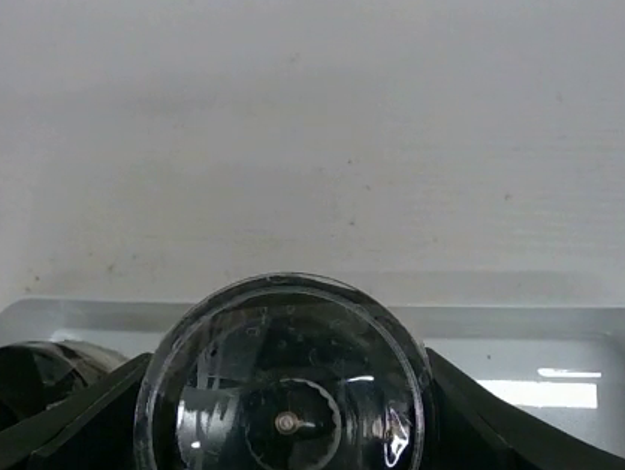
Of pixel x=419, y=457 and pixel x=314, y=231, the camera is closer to pixel x=419, y=457.
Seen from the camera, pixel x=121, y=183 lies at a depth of 31 cm.
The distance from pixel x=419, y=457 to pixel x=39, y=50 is 33 cm.
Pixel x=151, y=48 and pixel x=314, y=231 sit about 15 cm from each other.
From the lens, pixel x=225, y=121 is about 31 cm away.
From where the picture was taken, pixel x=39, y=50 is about 35 cm away.
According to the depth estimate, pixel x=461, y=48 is 31 cm from the camera.
